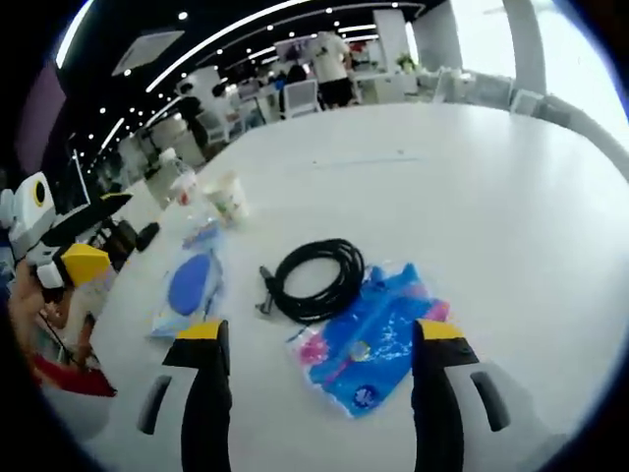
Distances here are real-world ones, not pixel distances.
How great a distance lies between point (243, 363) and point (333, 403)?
10.2 cm

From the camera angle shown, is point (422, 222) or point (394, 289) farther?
point (422, 222)

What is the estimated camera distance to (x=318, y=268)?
9.65 inches

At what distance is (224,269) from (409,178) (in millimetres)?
335

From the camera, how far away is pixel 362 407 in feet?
0.394

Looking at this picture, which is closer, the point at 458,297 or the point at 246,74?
the point at 458,297

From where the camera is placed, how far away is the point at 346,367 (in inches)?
5.69

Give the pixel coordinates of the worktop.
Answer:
(511, 187)

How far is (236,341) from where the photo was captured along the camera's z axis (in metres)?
0.197

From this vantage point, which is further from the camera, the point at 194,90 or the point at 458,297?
the point at 194,90

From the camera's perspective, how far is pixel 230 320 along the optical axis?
21.9 centimetres

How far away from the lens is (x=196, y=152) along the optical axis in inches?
142.65

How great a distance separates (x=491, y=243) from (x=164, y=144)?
536.8 cm

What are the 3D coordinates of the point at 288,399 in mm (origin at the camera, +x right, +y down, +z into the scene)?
(-28, 152, 143)

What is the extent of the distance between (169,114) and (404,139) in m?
5.208

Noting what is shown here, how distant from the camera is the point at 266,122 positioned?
3.218 meters

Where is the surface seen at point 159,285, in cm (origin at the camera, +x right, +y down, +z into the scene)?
(-29.4, 10.0, 29.4)

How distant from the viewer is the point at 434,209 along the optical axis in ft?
0.866
